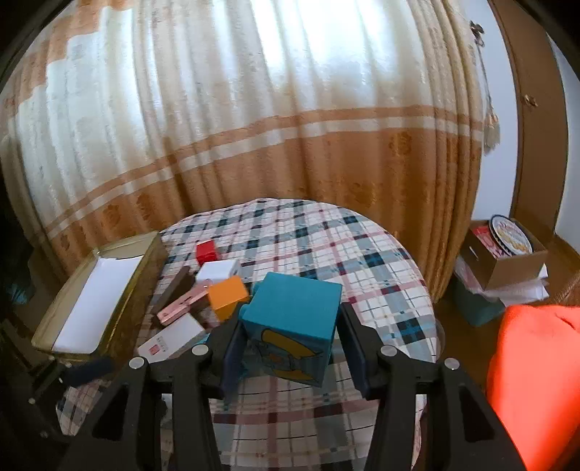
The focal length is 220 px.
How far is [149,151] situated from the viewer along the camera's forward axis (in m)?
0.53

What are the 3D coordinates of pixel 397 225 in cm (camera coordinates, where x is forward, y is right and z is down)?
(69.7, 35.8, -8.1)

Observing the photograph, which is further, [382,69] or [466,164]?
[466,164]

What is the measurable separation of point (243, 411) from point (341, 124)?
2.021 feet

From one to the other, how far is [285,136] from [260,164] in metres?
0.09

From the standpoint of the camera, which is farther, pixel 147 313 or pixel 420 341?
pixel 147 313

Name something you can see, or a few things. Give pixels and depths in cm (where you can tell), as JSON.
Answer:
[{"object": "cardboard box", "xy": [504, 254]}, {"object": "teal box", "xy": [294, 319], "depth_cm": 8.9}, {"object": "orange-red cloth", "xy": [533, 380]}]

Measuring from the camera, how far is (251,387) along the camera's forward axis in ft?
0.52

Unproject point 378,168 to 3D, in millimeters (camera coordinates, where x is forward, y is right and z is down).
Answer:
(566, 244, -228)

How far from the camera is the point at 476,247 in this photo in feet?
2.04

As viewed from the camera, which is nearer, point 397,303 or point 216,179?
point 397,303

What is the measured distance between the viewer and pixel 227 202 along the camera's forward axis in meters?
0.55

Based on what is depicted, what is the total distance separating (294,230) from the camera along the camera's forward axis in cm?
36.3

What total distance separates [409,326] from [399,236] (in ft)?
2.04

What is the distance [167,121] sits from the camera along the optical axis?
443mm

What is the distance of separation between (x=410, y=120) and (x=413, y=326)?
574 millimetres

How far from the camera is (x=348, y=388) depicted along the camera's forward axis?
0.456ft

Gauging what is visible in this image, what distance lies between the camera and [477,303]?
1.984 ft
